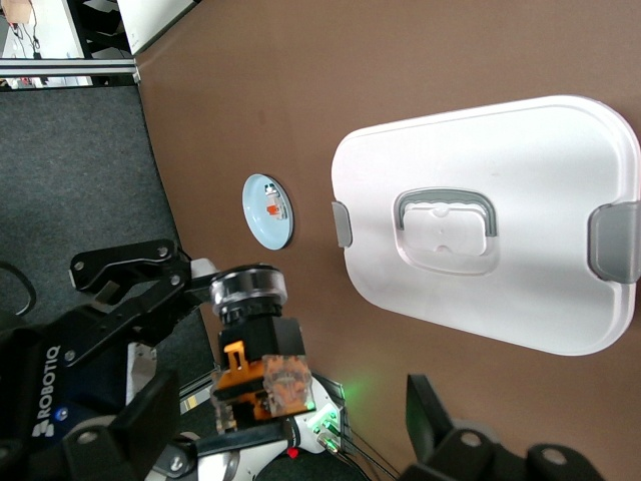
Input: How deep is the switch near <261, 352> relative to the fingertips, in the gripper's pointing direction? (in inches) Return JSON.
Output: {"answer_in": 2.1}
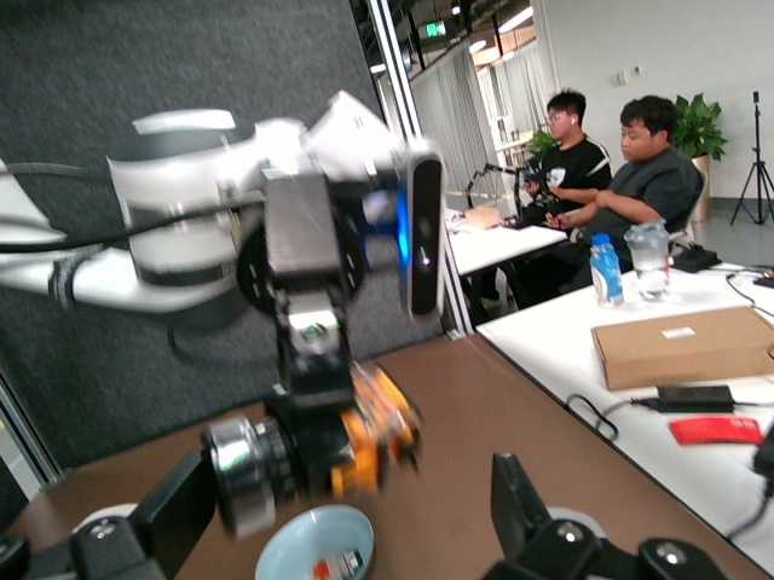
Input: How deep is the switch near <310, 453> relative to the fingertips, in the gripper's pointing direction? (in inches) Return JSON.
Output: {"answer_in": 1.7}
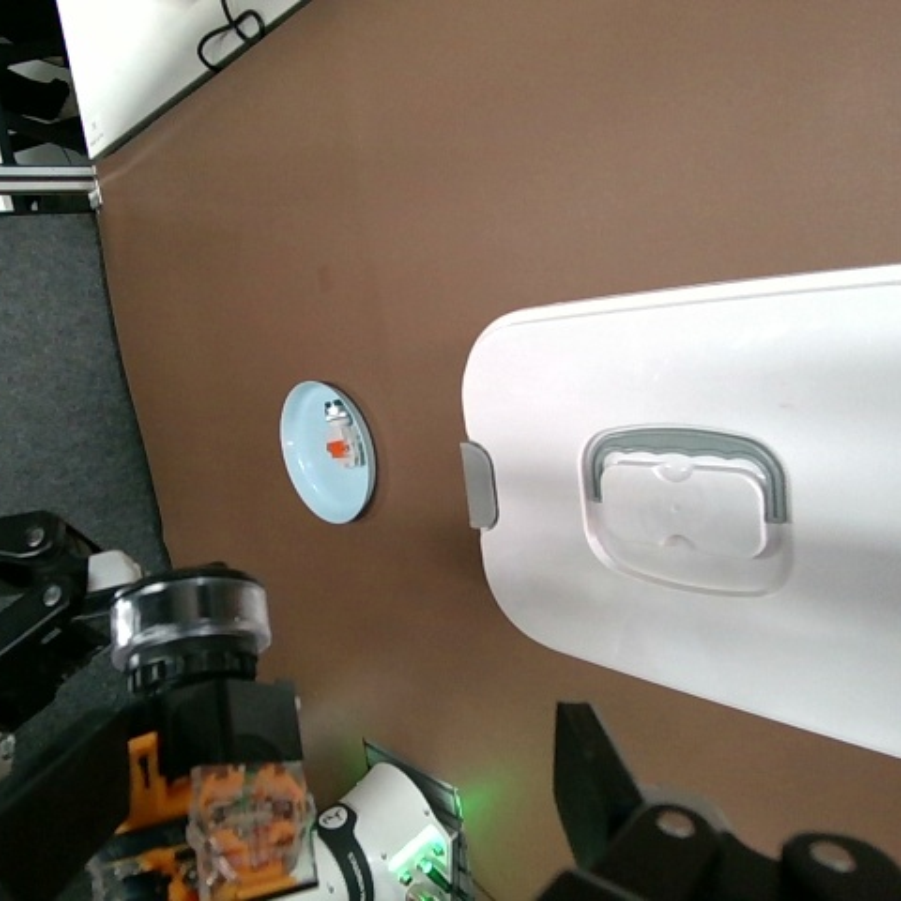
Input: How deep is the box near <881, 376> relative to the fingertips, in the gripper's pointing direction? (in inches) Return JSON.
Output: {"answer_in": 6.6}
